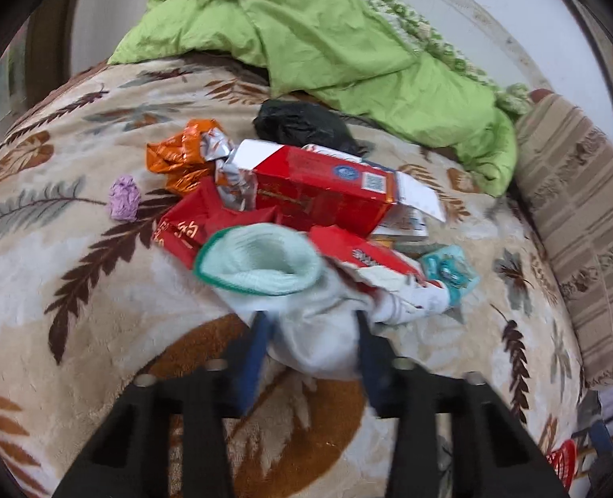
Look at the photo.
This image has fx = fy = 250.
Operator: How much distance lies between the spot at (297, 174) and the spot at (245, 431), point to point in cm? Reply in plain English.
Robot: Straight-line distance, the spot at (297, 174) to the spot at (245, 431): 13 cm.
Operator: How much distance lies between the spot at (243, 135) and the spot at (275, 341), point to point in cm? Reply in plain English.
Robot: Straight-line distance, the spot at (243, 135) to the spot at (275, 341): 24 cm.
Operator: How much distance lies between the spot at (119, 274) and the spot at (461, 262), point to point in cm? Reply in plain English.
Robot: Straight-line distance, the spot at (119, 274) to the spot at (461, 262): 30 cm.
Operator: Estimate the camera's range to the spot at (119, 274). I need it in cm. Use a full sentence.
Robot: The camera is separated from the spot at (119, 274) by 12 cm.
Operator: depth from camera for the spot at (243, 135)
I need it in cm. Use a full sentence.
Robot: The distance from the camera to the spot at (243, 135) is 26 cm.
Operator: Of the spot at (461, 262) and the spot at (245, 431), which has the smaller depth? Use a full sentence.
Robot: Looking at the spot at (461, 262) and the spot at (245, 431), what sits nearer the lens is the spot at (245, 431).
Operator: what depth is the spot at (297, 174) at
I need it in cm. Use a full sentence.
Robot: Judging by eye, the spot at (297, 174) is 12 cm from the camera.
Operator: Tell me the distance between the camera and the spot at (275, 341). I need it in cm. Use a full sentence.
Robot: The camera sees the spot at (275, 341) at a depth of 11 cm.
